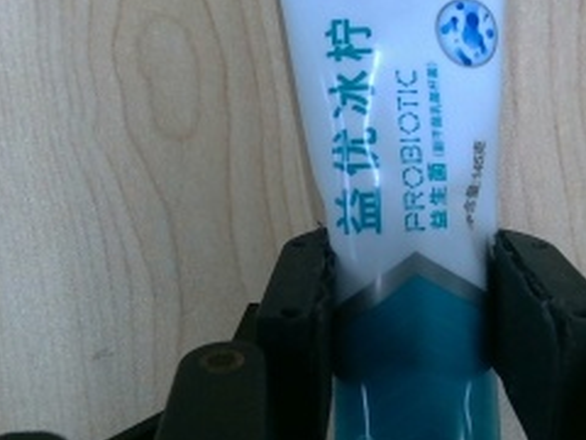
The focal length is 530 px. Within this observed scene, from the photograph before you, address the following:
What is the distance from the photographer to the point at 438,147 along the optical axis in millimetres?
78

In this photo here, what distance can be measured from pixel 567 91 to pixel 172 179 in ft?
0.275

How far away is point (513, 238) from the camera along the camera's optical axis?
0.082m

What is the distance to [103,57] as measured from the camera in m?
0.114

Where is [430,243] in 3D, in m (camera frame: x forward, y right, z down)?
(0.078, 0.021, 0.004)

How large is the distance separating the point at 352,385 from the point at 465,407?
1.7 centimetres

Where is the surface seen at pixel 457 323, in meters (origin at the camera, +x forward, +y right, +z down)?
(0.078, 0.025, 0.016)

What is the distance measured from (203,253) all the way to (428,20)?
6.4 cm

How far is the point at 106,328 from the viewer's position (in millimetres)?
117

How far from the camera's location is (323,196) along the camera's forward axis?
0.279 feet

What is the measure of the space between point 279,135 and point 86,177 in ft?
0.132

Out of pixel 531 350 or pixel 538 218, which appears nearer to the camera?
pixel 531 350

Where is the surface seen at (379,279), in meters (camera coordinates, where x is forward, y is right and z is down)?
(0.079, 0.013, 0.009)

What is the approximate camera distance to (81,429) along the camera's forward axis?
11.9 cm

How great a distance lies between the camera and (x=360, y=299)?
8.1 cm

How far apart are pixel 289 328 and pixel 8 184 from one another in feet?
0.254

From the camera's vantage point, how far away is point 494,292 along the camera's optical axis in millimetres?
82

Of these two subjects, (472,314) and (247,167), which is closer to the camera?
(472,314)

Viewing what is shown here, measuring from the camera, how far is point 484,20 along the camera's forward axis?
0.257 ft

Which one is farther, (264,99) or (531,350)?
(264,99)
